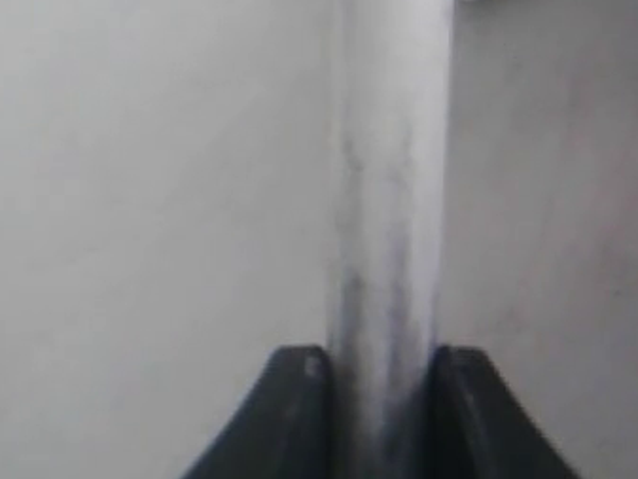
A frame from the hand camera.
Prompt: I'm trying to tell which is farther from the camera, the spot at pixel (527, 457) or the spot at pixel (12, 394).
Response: spot at pixel (12, 394)

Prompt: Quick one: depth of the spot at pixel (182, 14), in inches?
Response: 9.5

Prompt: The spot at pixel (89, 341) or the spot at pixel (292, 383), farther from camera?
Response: spot at pixel (89, 341)

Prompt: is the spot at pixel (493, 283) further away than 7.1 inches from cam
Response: Yes

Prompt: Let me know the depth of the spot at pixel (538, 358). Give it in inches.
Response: 9.5

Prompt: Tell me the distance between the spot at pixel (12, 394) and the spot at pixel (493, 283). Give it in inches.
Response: 5.1

